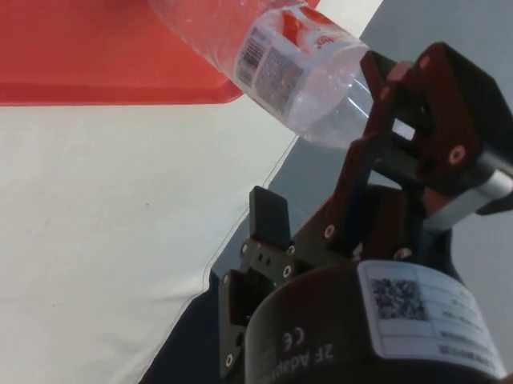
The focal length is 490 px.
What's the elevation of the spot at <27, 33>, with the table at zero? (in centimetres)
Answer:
0.0 centimeters
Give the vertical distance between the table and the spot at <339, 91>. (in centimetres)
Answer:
17.3 centimeters
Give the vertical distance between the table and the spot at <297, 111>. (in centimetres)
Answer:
16.1 centimeters
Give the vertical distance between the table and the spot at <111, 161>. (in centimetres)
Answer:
0.0 centimeters
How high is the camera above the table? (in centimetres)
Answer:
27.2 centimeters
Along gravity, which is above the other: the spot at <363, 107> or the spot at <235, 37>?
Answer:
the spot at <363, 107>
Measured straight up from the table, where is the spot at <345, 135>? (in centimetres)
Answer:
18.7 centimeters
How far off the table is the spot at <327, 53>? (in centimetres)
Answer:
15.5 centimeters
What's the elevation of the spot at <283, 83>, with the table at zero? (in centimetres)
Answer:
14.6 centimeters
